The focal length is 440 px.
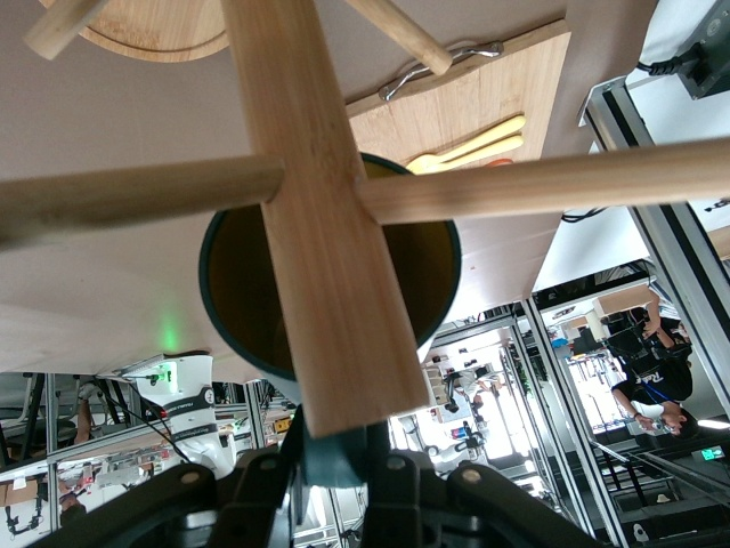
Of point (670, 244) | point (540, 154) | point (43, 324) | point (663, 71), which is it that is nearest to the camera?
point (670, 244)

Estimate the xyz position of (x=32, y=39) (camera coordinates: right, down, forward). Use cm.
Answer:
(-11.3, -8.1, 14.8)

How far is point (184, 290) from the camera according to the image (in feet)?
2.46

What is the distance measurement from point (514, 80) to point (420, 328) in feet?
1.28

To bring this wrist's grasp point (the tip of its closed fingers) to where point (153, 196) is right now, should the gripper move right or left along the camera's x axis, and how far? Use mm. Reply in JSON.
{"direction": "left", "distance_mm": 25}

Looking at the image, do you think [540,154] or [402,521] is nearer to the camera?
[402,521]

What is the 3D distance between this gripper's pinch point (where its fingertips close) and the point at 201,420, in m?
1.08

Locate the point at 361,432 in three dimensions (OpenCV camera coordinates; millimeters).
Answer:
(-2, 42, 121)

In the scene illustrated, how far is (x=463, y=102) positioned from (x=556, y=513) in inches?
16.64

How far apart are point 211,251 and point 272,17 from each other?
2.63 inches

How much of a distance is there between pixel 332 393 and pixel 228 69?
34.6 cm

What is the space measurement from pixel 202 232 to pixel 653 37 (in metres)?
0.57

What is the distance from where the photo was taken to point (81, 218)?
6.6 centimetres

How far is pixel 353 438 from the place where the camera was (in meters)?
0.12

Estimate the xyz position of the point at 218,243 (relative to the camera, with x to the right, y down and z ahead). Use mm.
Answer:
(-47, -11, 138)

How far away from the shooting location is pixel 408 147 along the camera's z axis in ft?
1.64

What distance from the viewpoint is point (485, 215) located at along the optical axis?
0.09 metres

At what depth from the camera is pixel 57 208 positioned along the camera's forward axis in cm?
6.3

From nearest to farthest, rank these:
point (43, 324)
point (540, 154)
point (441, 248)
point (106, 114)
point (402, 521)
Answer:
point (402, 521), point (441, 248), point (106, 114), point (540, 154), point (43, 324)

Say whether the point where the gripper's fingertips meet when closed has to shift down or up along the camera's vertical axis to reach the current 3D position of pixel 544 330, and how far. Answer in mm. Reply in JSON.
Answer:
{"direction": "down", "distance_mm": 142}

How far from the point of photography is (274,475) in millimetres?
113

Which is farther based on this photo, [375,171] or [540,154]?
[540,154]

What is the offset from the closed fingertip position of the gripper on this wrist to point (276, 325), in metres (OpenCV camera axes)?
(-0.021, -0.046, -0.013)

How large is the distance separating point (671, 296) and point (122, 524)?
53.3 cm

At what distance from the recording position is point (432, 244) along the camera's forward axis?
0.494 ft

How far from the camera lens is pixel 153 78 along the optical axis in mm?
343
